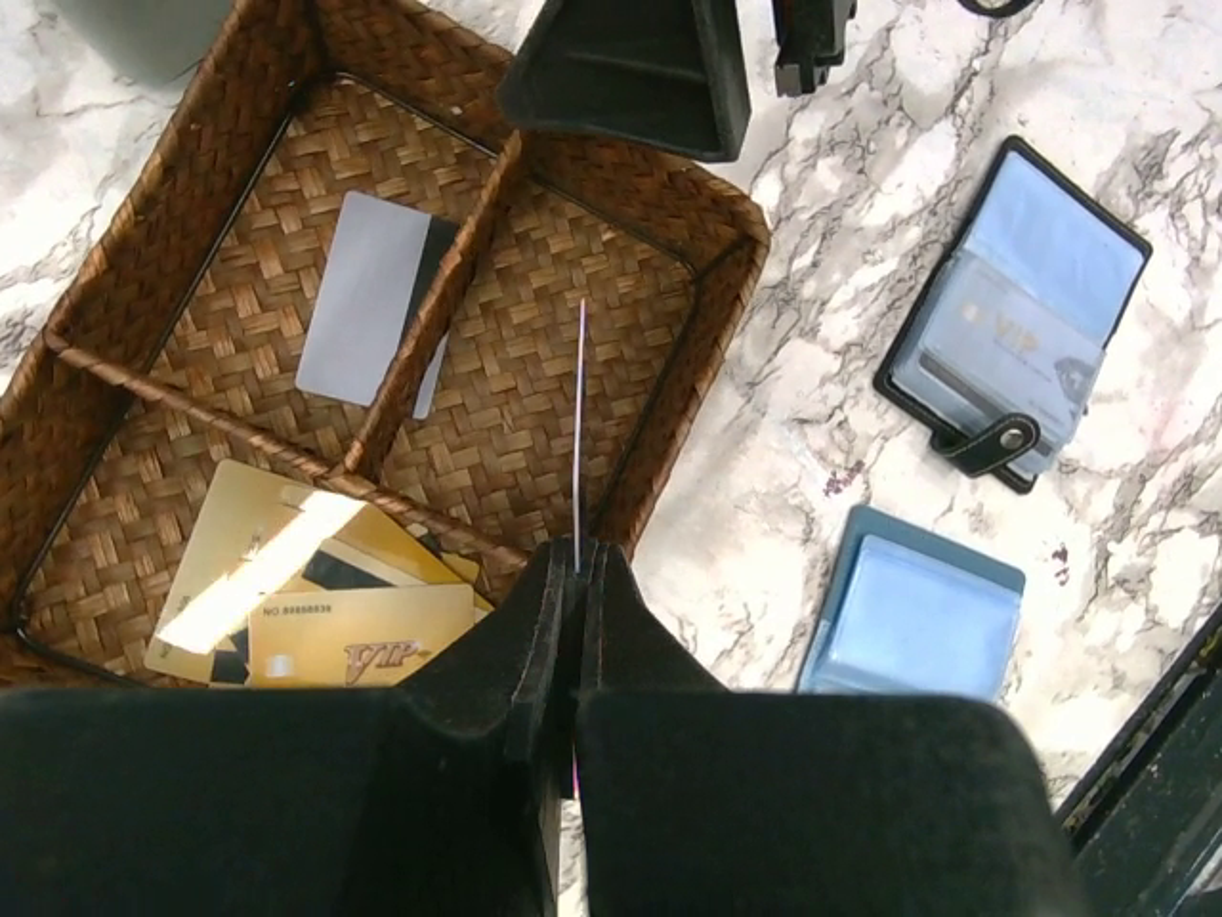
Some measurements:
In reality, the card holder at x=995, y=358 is 4 inches wide.
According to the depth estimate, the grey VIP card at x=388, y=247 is 12 inches from the camera.
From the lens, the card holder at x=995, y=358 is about 14 inches away.
